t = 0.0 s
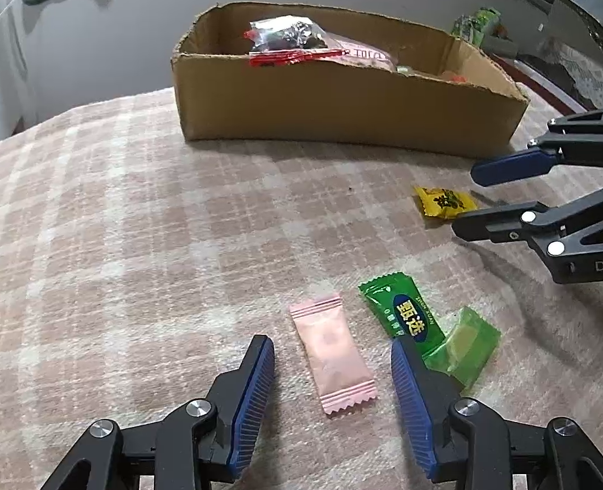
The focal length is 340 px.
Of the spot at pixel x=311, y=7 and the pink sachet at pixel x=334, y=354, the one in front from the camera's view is the pink sachet at pixel x=334, y=354.
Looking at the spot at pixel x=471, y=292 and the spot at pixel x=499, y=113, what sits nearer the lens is the spot at pixel x=471, y=292.
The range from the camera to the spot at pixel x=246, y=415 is 0.08 m.
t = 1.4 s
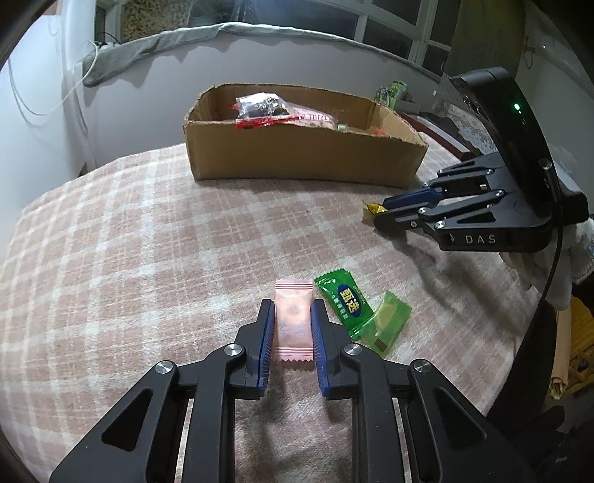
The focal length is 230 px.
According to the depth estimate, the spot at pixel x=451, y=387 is 0.05 m from the camera.
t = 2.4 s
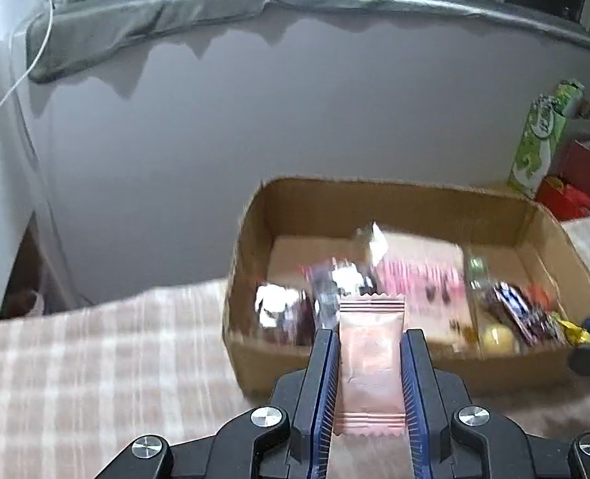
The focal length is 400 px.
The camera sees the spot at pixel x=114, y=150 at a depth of 0.63 m.
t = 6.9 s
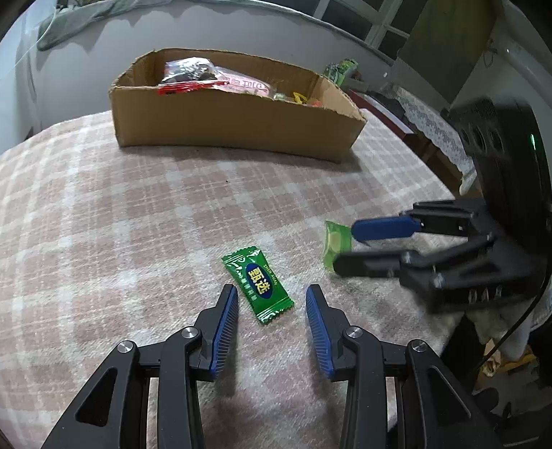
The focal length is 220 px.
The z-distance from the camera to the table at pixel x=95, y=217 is 0.12 m.
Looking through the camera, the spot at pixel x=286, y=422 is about 0.09 m away.
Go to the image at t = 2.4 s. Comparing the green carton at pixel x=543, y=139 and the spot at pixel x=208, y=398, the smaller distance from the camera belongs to the spot at pixel x=208, y=398.
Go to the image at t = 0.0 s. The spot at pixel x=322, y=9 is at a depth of 0.28 m.
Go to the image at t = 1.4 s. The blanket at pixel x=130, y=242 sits 0.15 m from the camera.
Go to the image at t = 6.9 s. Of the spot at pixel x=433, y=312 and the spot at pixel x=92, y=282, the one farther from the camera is the spot at pixel x=433, y=312.
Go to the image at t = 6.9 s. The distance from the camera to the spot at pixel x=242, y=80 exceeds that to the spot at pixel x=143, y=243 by 0.10 m.
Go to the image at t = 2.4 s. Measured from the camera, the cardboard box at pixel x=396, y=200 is 0.33 m away.
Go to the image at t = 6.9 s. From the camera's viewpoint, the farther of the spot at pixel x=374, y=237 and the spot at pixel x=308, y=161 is the spot at pixel x=308, y=161.
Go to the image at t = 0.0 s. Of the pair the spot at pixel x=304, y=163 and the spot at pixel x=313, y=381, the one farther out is the spot at pixel x=304, y=163.
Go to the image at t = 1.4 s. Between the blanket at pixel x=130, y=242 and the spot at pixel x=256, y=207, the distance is 0.11 m.
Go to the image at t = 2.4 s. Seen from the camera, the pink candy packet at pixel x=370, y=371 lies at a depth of 0.12 m.
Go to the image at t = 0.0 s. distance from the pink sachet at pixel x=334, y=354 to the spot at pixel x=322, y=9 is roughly 0.32 m
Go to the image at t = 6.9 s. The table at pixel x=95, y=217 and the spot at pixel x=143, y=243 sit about 0.05 m from each other.
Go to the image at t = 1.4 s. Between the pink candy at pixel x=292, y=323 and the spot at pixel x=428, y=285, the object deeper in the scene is the spot at pixel x=428, y=285.
